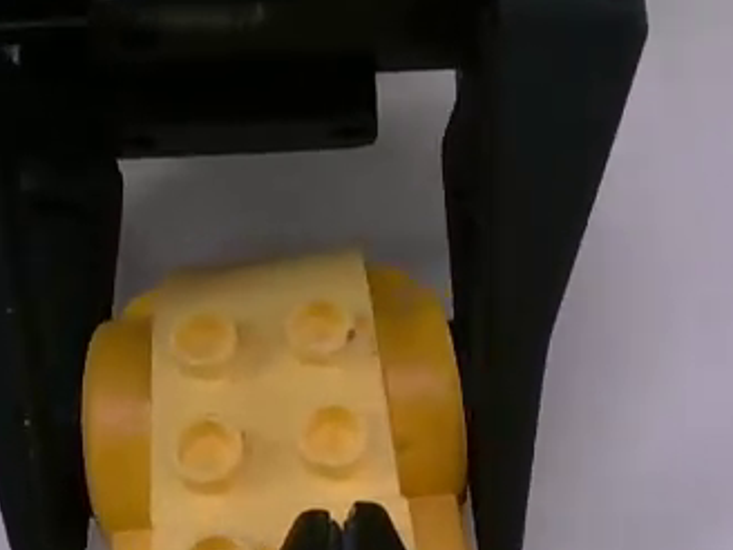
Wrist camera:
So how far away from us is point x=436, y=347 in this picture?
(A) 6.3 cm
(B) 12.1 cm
(B)

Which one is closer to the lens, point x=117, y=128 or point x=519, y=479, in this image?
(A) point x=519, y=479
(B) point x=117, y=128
(A)

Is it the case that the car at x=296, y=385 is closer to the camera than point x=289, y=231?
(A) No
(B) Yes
(B)

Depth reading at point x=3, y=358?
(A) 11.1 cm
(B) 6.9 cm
(A)

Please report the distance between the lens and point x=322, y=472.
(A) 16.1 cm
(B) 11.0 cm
(B)

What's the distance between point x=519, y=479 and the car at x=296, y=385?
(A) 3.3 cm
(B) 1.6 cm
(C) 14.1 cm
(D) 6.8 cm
(A)

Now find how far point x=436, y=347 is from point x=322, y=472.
2.3 cm

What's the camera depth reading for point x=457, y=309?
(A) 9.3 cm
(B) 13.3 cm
(B)

